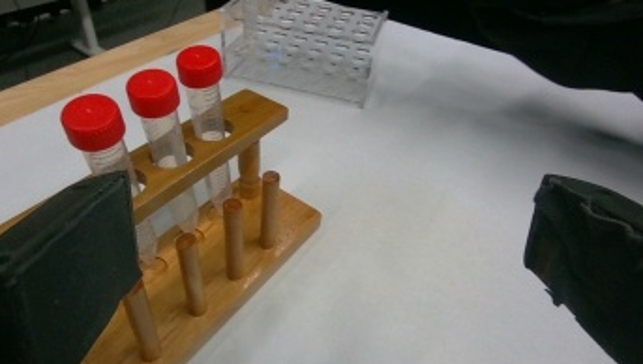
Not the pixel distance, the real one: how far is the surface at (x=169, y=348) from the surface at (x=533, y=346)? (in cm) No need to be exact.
20 centimetres
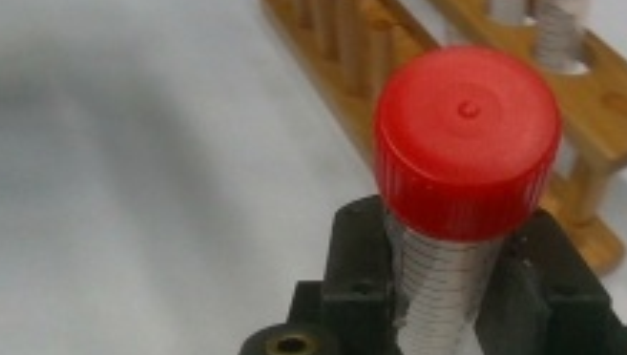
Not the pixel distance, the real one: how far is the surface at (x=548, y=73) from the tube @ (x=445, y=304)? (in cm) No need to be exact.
15 centimetres
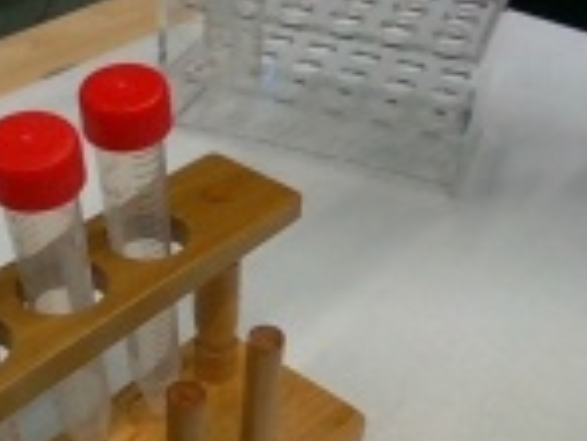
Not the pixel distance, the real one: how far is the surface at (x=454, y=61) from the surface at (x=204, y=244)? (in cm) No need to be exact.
19 centimetres
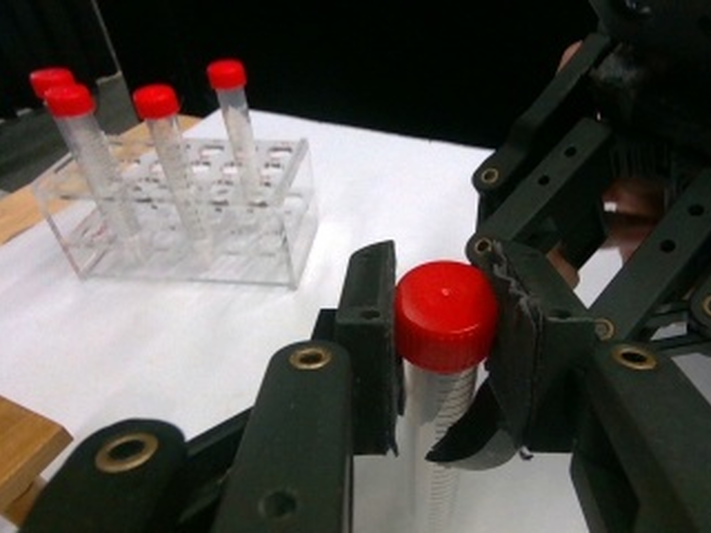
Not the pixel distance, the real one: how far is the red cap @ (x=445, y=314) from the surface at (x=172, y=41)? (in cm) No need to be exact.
148 centimetres
